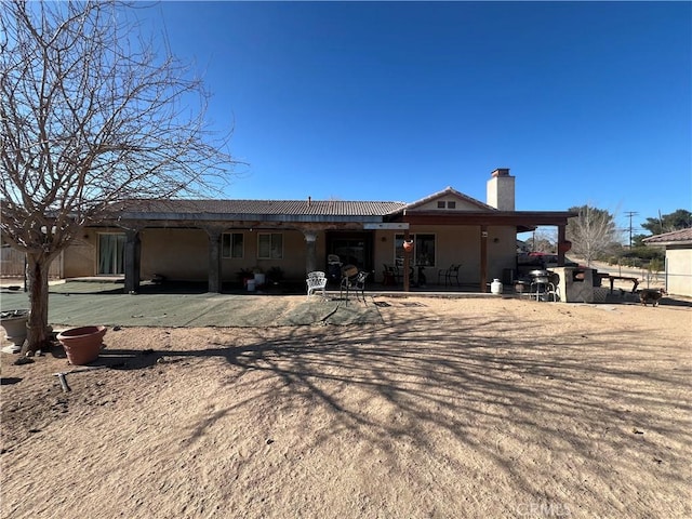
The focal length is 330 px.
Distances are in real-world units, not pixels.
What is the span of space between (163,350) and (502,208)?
12452 mm

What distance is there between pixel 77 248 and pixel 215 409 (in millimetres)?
14377

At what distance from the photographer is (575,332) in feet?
19.3

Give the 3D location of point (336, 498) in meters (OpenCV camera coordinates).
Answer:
(-0.06, 1.44, 1.96)

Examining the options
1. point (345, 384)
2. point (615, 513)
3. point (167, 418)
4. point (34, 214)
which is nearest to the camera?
point (615, 513)

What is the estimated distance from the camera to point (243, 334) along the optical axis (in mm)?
5766

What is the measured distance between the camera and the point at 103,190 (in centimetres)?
471

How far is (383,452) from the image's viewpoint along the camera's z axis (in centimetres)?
240

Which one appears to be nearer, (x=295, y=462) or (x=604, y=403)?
(x=295, y=462)

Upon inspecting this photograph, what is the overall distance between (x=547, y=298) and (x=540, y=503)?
29.0 feet

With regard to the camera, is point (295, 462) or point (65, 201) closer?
point (295, 462)

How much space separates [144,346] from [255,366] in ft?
7.01

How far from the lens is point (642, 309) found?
817 cm

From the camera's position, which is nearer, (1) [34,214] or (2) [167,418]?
(2) [167,418]

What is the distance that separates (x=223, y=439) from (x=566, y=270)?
972 cm

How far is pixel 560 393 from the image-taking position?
337 cm

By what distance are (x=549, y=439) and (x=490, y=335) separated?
3.23 m

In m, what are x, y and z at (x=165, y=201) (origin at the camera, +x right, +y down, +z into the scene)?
(-2.96, -0.95, 5.37)

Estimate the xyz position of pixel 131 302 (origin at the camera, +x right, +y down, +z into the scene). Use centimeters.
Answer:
(-574, 114, 873)

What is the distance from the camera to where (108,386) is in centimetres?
364

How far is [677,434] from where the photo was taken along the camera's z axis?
262 cm

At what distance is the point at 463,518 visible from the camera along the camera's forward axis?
180cm

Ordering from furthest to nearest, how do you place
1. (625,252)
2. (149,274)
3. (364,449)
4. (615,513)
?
1. (625,252)
2. (149,274)
3. (364,449)
4. (615,513)
